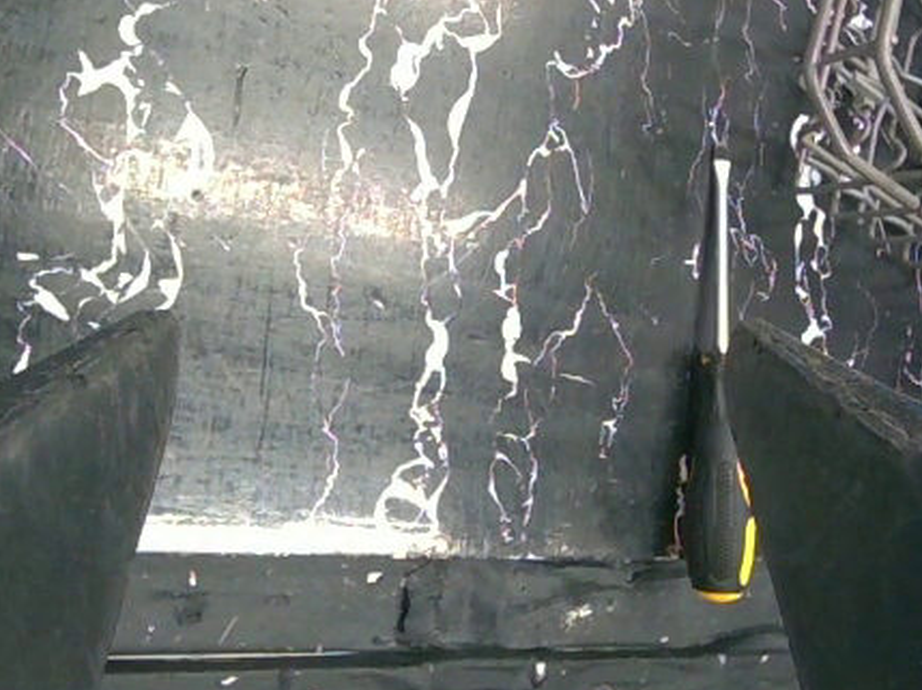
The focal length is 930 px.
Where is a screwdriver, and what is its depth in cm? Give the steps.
Location: (716, 495)
Edges: (717, 157), (717, 600)
Size in pixels = 600 - 157 = 443 px
Physical size ≈ 19.2 cm
Depth = focal length × physical size / size in pixels = 930 × 19.2 / 443 = 40.3 cm
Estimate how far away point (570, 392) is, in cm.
38.4
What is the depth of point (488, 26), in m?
0.380
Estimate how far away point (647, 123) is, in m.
0.416
